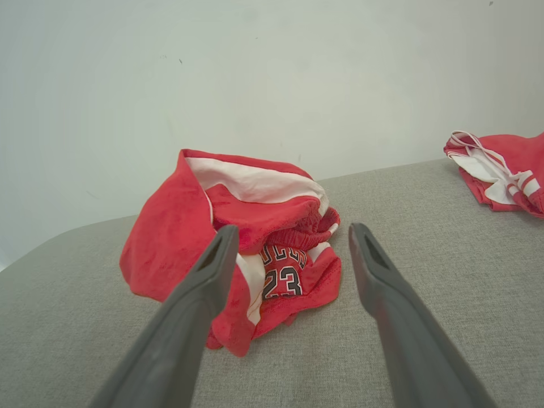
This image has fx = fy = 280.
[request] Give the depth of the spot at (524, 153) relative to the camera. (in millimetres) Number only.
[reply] 265
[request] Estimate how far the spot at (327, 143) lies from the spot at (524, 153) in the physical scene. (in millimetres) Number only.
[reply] 363
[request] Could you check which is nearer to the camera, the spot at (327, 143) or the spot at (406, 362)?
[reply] spot at (406, 362)
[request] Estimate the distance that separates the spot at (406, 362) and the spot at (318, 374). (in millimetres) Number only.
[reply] 135
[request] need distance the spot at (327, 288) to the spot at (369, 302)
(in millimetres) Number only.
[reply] 140
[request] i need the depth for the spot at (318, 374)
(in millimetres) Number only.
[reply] 170
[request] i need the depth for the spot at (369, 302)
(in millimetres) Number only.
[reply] 81
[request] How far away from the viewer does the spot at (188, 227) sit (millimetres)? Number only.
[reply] 191
